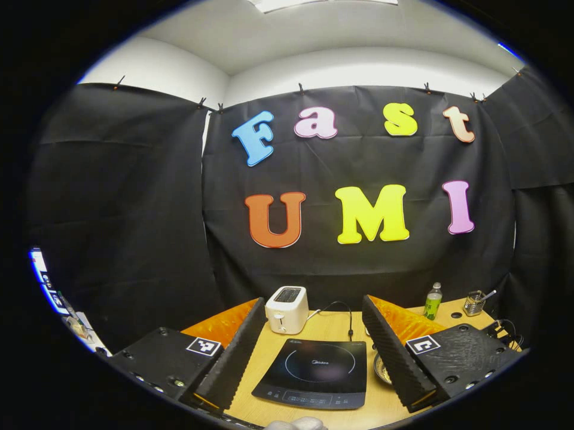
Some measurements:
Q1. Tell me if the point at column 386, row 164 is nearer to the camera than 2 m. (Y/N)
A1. Y

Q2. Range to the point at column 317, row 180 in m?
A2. ~0.854 m

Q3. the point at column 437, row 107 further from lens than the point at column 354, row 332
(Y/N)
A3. Y

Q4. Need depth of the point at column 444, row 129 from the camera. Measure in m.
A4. ~0.650 m

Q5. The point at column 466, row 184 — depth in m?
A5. ~0.619 m

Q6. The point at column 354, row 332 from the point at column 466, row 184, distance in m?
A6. ~0.929 m

